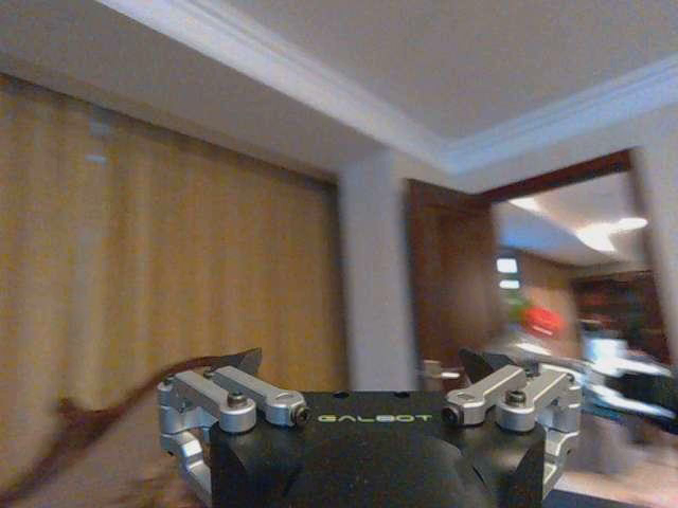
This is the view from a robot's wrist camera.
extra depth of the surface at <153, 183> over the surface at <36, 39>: 0.5 meters
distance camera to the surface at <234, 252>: 2.0 meters
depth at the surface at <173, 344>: 1.7 meters
